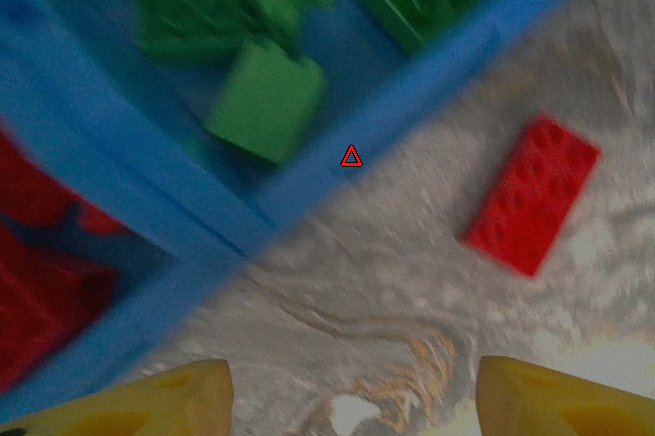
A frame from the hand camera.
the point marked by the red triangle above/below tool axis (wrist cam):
2 centimeters up
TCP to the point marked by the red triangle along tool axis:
8 centimeters
